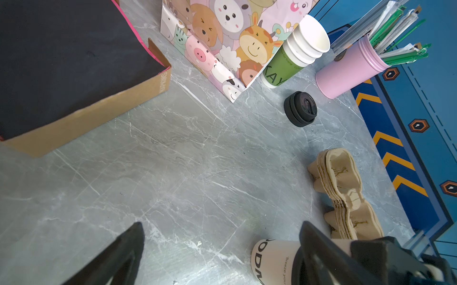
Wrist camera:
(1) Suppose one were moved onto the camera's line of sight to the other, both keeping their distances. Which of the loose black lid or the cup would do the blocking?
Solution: the cup
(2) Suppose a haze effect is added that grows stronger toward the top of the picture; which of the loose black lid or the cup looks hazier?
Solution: the loose black lid
